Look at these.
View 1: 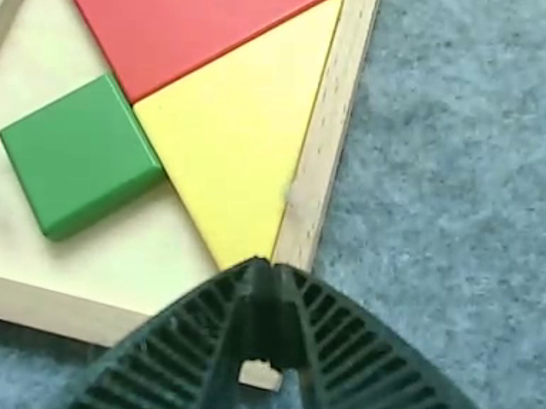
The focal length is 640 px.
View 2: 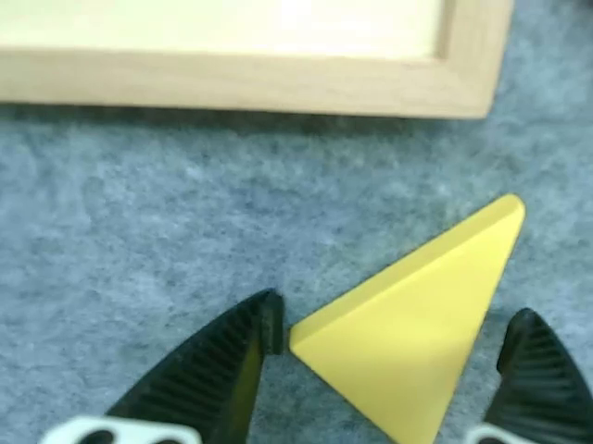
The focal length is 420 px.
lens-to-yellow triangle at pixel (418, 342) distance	10.7 cm
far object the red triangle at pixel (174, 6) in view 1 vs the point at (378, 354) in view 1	The red triangle at pixel (174, 6) in view 1
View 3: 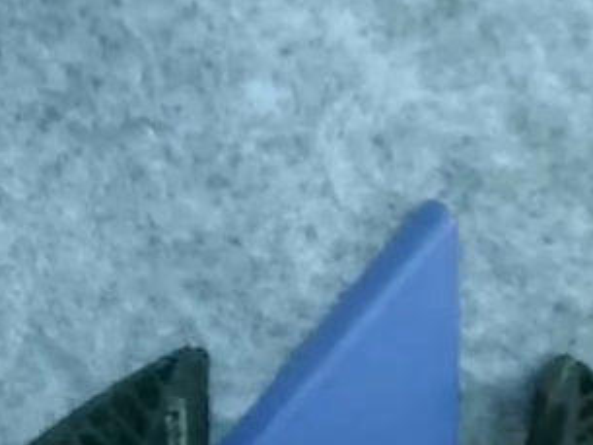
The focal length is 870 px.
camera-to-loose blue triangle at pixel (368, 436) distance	11.8 cm
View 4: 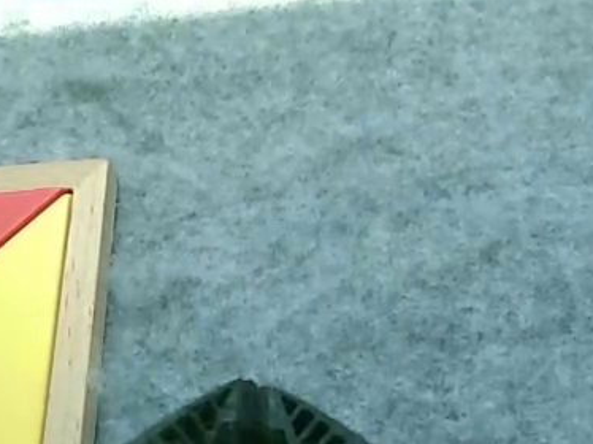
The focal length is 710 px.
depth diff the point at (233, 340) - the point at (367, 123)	-3.0 cm
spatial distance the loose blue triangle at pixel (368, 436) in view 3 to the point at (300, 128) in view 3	4.2 cm
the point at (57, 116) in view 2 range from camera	9.1 cm
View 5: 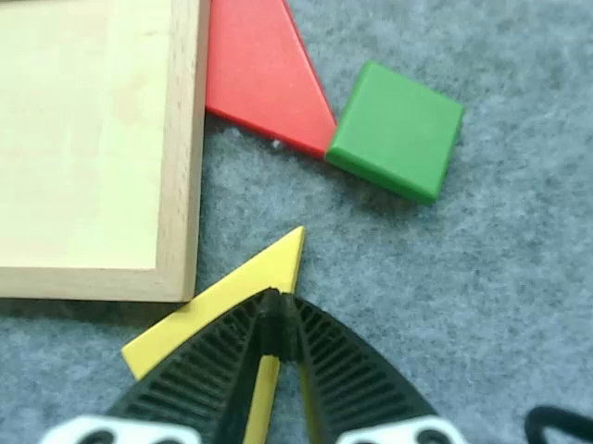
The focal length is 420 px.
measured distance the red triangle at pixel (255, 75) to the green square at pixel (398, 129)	5.2 cm
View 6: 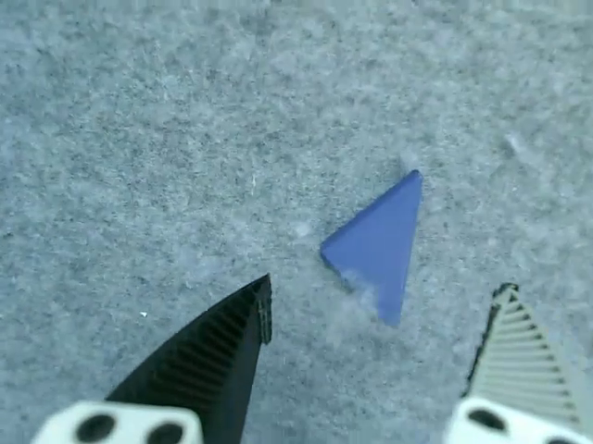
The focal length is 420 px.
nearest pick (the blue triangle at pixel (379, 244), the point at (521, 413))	The point at (521, 413)
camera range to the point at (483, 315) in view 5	12.9 cm
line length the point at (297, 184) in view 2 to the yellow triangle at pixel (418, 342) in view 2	5.1 cm
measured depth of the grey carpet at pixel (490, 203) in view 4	18.9 cm
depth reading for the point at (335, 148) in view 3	11.4 cm
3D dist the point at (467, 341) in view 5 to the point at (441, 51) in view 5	9.4 cm
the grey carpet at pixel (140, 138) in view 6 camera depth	15.2 cm
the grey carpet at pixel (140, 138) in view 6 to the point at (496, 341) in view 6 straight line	12.9 cm
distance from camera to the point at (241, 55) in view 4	22.6 cm
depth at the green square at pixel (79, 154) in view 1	17.4 cm
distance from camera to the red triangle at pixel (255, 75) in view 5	14.1 cm
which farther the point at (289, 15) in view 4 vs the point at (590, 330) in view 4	The point at (289, 15) in view 4
